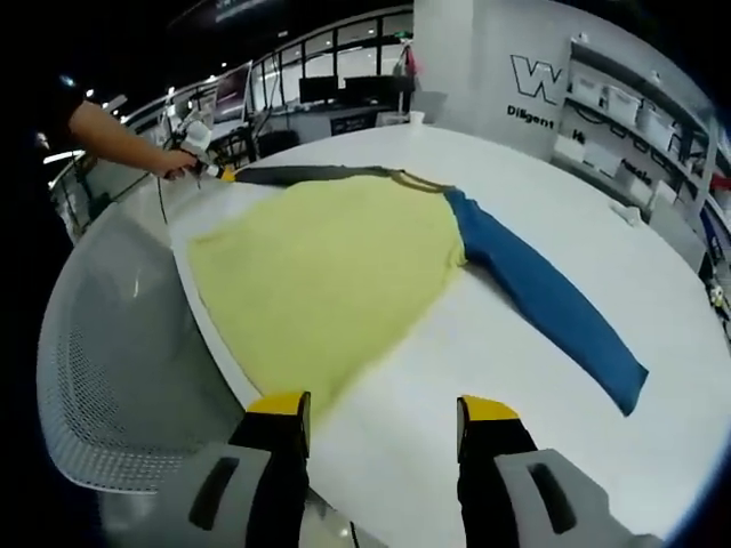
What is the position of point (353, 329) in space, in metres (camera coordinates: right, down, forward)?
(-0.023, 0.039, 0.215)

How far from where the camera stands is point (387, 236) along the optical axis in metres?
0.311

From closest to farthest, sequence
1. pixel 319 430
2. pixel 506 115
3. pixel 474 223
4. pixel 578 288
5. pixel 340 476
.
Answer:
pixel 340 476 → pixel 319 430 → pixel 578 288 → pixel 474 223 → pixel 506 115

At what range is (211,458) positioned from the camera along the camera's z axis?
4.4 cm

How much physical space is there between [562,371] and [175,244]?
0.596 metres

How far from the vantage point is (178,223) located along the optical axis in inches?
15.02

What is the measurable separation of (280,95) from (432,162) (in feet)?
18.234

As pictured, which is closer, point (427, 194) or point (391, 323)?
point (391, 323)

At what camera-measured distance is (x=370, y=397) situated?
17.2 cm

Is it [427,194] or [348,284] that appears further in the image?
[427,194]

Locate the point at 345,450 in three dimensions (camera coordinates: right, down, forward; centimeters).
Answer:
(-2.4, 11.7, 14.2)

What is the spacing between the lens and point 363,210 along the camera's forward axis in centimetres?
35.4

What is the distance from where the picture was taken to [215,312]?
0.736 feet

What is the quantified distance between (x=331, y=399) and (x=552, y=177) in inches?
34.51

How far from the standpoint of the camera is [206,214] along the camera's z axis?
391mm

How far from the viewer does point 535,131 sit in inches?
66.97

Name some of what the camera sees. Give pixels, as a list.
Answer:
- white mesh chair [103, 377]

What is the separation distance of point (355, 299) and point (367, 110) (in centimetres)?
252.6
